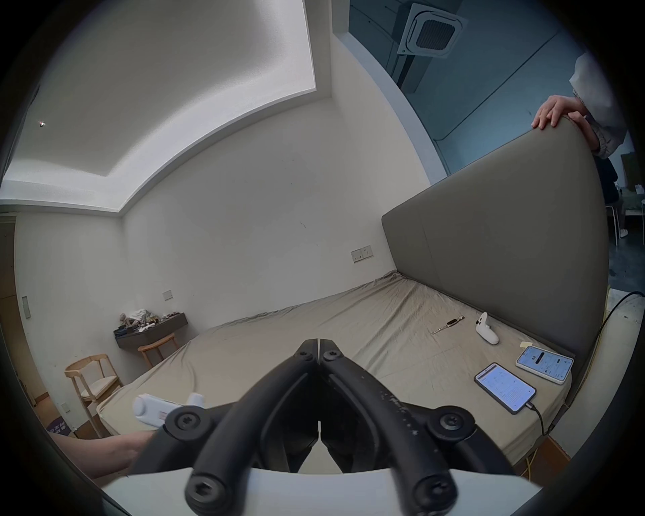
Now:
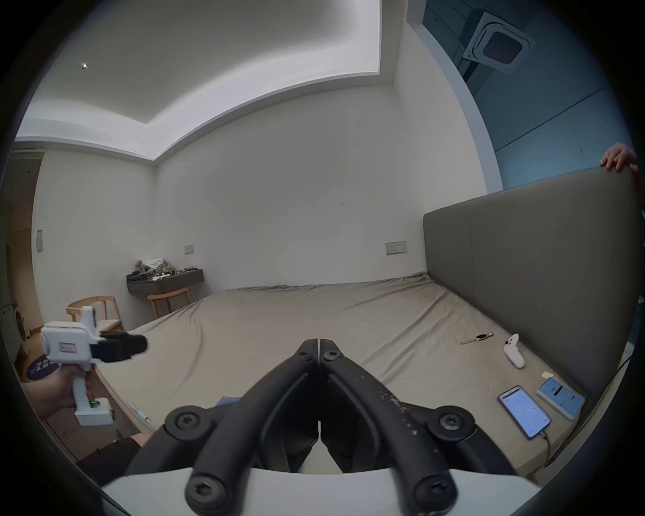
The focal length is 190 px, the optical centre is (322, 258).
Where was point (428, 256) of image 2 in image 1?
[394, 255]
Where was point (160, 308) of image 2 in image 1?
[152, 358]
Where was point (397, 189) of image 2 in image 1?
[351, 198]
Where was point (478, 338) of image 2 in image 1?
[449, 324]
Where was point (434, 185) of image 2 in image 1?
[384, 187]
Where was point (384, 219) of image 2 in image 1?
[344, 229]
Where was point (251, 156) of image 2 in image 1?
[208, 194]
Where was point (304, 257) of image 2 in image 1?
[276, 282]
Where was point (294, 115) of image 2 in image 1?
[242, 146]
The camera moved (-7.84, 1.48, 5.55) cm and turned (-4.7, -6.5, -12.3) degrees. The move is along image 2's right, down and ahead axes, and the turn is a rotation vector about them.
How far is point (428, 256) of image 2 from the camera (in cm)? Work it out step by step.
Match in image 1: (394, 255)
Lens distortion: too large to triangulate
Depth: about 133.1 cm
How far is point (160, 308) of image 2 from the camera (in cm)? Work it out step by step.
Match in image 1: (152, 358)
Lens distortion: too large to triangulate
Depth: about 161.7 cm
